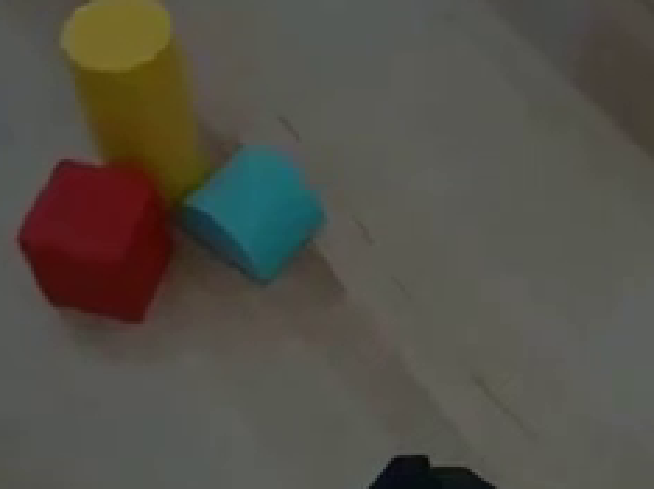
Prompt: If the blue rounded block located at 252,213 were nudged slightly rightward in the image, would it get farther sideways from the red cube located at 99,224?
Response: Yes.

Prompt: From the camera's view, which side of the blue rounded block located at 252,213 should you push, right or left, to slide it toward the red cube located at 99,224?
Response: Right.

Prompt: In which direction, right or left, would the yellow cylinder located at 115,40 travel across the frame if it were brought toward the middle?
Response: Right.

Prompt: If the photo were flipped vertically, which side would the yellow cylinder located at 115,40 be on, right or left?
Response: Left.

